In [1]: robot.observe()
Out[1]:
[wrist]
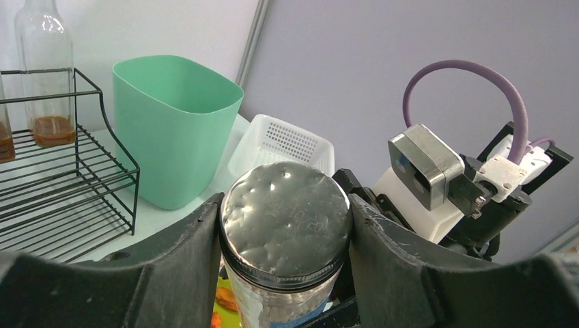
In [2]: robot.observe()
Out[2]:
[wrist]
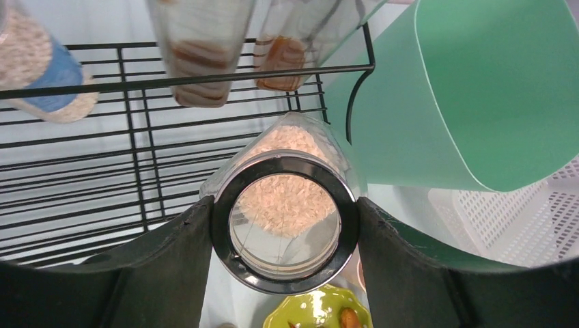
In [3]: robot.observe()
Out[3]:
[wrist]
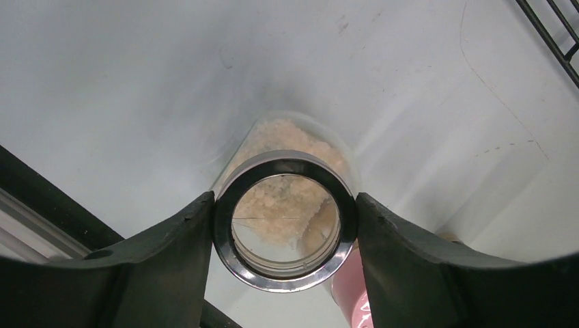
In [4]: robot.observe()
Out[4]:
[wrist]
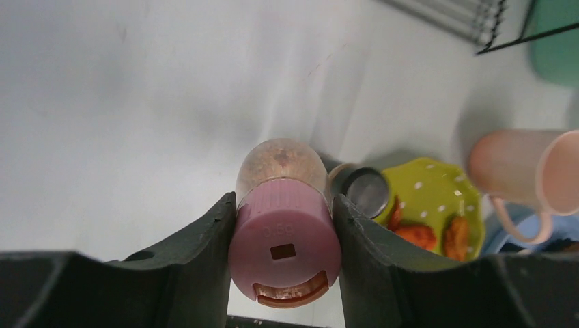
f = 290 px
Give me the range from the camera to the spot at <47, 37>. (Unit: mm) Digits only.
237

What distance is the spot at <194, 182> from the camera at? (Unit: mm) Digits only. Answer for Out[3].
231

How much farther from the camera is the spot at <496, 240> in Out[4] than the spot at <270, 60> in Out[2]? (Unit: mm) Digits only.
98

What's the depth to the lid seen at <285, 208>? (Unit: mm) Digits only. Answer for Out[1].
126

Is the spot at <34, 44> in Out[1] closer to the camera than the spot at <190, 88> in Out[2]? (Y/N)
N

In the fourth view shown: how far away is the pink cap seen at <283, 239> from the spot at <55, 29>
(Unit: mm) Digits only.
266

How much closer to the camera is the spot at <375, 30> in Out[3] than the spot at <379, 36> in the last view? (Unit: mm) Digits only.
82

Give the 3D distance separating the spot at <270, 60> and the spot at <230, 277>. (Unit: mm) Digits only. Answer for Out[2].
319

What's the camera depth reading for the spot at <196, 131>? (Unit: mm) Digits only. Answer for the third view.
224

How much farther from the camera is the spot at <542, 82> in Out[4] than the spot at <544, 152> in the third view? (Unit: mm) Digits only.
106

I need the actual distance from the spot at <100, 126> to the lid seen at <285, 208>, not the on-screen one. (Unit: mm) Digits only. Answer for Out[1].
810

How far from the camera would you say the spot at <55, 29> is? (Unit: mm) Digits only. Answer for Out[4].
237

